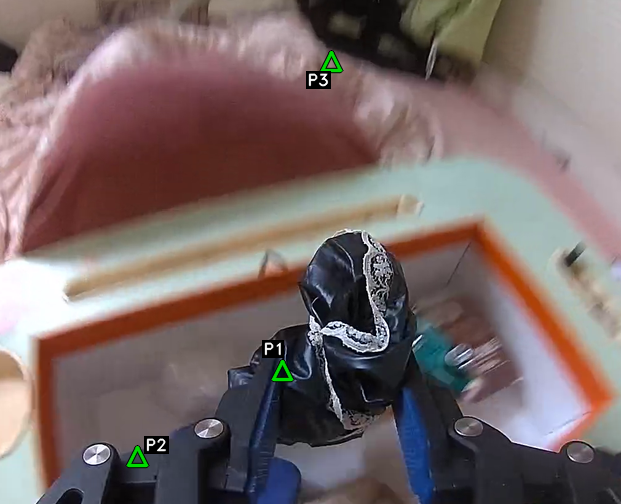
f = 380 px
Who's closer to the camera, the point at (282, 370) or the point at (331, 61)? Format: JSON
{"value": "point at (282, 370)"}
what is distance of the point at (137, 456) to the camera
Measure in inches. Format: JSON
{"value_in": 2.7}
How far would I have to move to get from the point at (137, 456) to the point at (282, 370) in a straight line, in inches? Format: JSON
{"value_in": 1.8}
